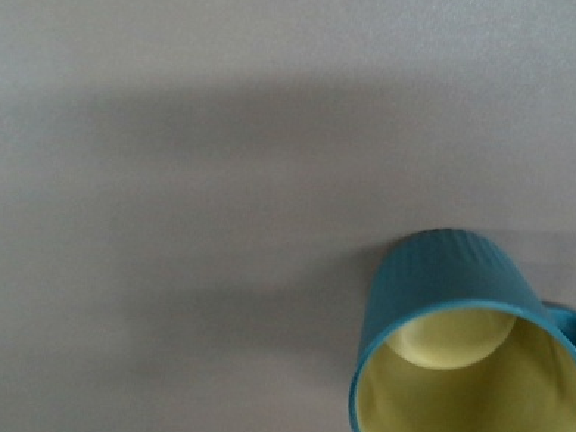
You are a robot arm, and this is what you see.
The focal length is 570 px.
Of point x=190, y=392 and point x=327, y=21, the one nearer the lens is point x=327, y=21.
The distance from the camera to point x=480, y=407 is 24 cm.
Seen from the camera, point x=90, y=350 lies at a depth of 30 cm.
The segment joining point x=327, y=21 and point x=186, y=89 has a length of 7 cm.
